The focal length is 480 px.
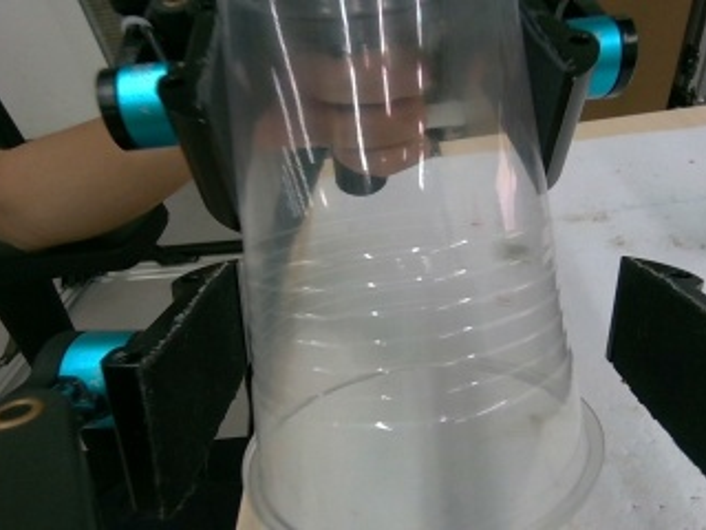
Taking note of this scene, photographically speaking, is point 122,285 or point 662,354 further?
point 122,285

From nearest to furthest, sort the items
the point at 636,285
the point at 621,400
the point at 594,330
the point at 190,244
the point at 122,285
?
1. the point at 636,285
2. the point at 621,400
3. the point at 594,330
4. the point at 122,285
5. the point at 190,244

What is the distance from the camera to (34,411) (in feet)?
0.199

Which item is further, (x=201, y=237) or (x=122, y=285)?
(x=201, y=237)

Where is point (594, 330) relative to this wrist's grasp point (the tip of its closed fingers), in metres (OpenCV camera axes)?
(0.132, 0.033, 0.171)

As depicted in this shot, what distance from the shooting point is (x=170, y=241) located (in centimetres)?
168.5

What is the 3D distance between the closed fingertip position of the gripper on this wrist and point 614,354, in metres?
0.044

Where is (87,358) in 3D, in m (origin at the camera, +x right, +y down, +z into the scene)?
(-0.041, 0.014, 0.076)

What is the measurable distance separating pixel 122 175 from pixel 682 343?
0.387 m

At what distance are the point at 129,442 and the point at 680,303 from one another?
87mm

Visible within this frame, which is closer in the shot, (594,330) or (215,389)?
(215,389)

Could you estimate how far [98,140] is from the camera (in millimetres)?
370

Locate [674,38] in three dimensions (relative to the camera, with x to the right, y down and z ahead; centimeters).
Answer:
(121.1, -85.4, 173.4)

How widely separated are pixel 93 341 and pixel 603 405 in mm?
246

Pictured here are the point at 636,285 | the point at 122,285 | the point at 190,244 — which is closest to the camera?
the point at 636,285

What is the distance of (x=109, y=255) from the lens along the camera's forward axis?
0.396 meters

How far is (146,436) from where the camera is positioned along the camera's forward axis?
68 mm

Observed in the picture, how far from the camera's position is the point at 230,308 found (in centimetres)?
9.7

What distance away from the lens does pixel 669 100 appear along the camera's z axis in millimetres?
1915

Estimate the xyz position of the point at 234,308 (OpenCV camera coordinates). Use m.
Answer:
(-0.024, 0.009, 0.099)

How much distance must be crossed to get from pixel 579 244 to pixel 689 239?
76mm

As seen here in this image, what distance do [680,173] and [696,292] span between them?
408 millimetres

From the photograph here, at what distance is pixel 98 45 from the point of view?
2.236m

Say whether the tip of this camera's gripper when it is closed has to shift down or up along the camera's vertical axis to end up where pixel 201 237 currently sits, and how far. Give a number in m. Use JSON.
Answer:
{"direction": "up", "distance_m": 0.102}

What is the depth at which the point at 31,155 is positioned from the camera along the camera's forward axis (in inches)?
14.79

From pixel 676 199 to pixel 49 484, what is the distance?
44.2cm

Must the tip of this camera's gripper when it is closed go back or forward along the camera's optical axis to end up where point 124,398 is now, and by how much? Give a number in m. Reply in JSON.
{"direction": "back", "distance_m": 0.045}
